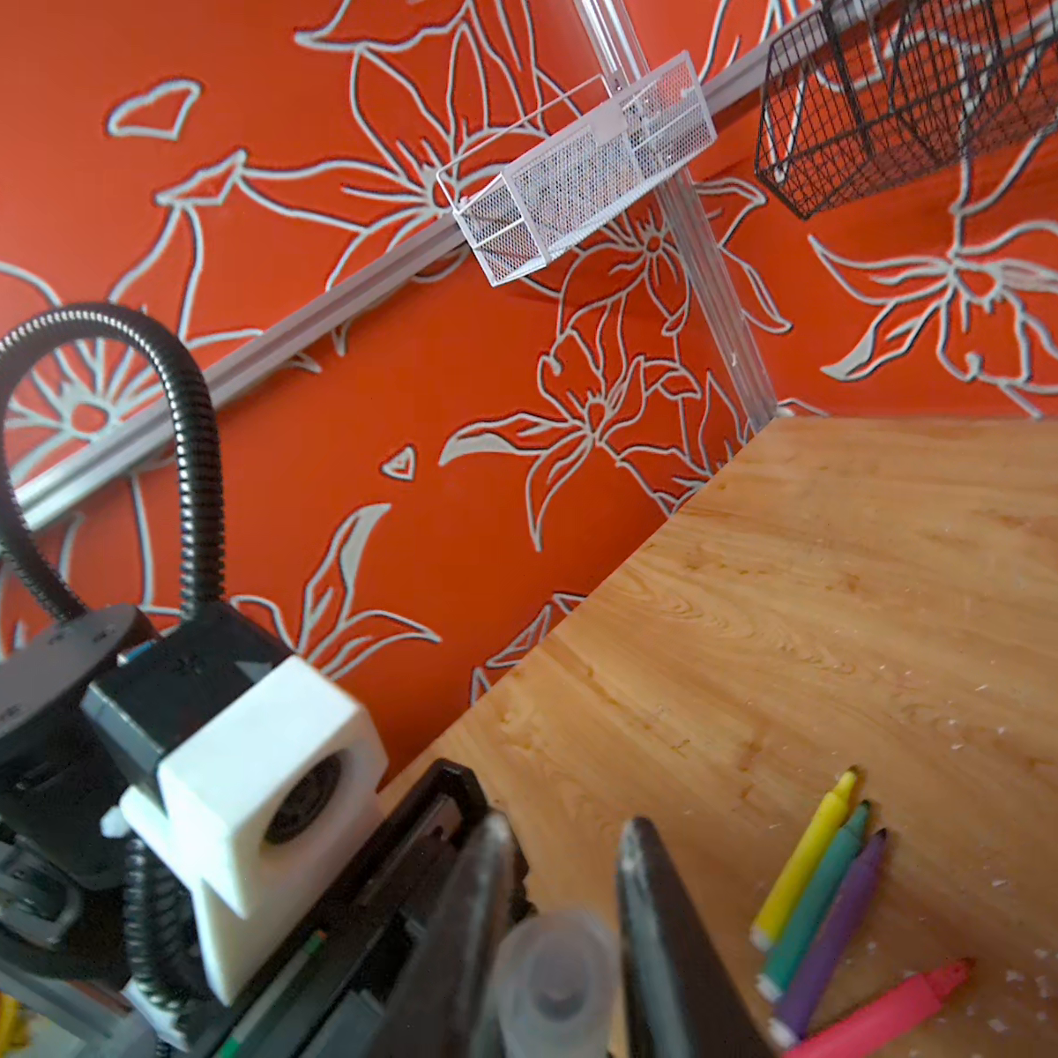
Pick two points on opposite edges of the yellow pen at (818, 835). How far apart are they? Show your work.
Actual size ~ 12.0 cm
Edge pixels: (756, 947), (855, 771)
Apparent size = sqrt((855 - 756)**2 + (947 - 771)**2) = 202 px
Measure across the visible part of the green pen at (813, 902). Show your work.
Actual size ~ 12.2 cm
Edge pixels: (764, 996), (868, 801)
Apparent size = sqrt((868 - 764)**2 + (996 - 801)**2) = 221 px
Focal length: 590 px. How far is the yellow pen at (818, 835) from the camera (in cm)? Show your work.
Depth = focal length * actual size / apparent size = 590 * 12.0 / 202 = 35.0 cm
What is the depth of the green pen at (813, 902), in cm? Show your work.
Depth = focal length * actual size / apparent size = 590 * 12.2 / 221 = 32.6 cm
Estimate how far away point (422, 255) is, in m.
0.64
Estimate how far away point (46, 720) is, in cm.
15.4
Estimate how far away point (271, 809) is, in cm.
10.0
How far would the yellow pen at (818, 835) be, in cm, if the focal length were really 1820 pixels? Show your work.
Depth = focal length * actual size / apparent size = 1820 * 12.0 / 202 = 108.1 cm
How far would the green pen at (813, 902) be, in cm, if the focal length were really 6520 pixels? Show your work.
Depth = focal length * actual size / apparent size = 6520 * 12.2 / 221 = 359.9 cm
